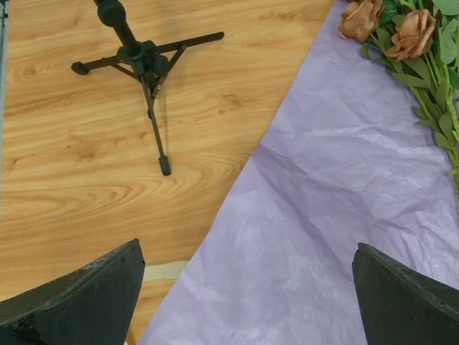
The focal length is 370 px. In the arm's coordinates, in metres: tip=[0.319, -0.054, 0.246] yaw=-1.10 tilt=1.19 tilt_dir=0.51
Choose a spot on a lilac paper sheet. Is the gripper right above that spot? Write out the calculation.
Lilac paper sheet: at (256, 340)
Where the gripper would land: (269, 286)
Error right in the picture ≈ -0.011 m
Error up in the picture ≈ -0.045 m
Picture right, in the arm's axes = (cos(yaw), sin(yaw)) = (cos(-1.10), sin(-1.10)) = (0.454, -0.891)
Picture up, in the arm's axes = (-sin(yaw), cos(yaw)) = (0.891, 0.454)
Move = error right × picture right + error up × picture up = -0.011 × (0.454, -0.891) + (-0.045) × (0.891, 0.454) = (-0.045, -0.011) m
Goal = tip + move = (0.319, -0.054) + (-0.045, -0.011) = (0.274, -0.065) m
Length of the move = √((-0.045)² + (-0.011)²) = 0.046 m
Lined up (within 0.02 m)? 0.046 ≥ 0.02, so no
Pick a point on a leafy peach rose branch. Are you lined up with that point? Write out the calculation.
Leafy peach rose branch: at (424, 33)
Where the gripper would land: (269, 286)
Error right in the picture ≈ 0.155 m
Error up in the picture ≈ 0.239 m
Picture right, in the arm's axes = (cos(yaw), sin(yaw)) = (cos(-1.10), sin(-1.10)) = (0.454, -0.891)
Picture up, in the arm's axes = (-sin(yaw), cos(yaw)) = (0.891, 0.454)
Move = error right × picture right + error up × picture up = 0.155 × (0.454, -0.891) + 0.239 × (0.891, 0.454) = (0.283, -0.030) m
Goal = tip + move = (0.319, -0.054) + (0.283, -0.030) = (0.602, -0.084) m
Length of the move = √(0.283² + (-0.030)²) = 0.285 m
Lined up (within 0.02 m)? 0.285 ≥ 0.02, so no
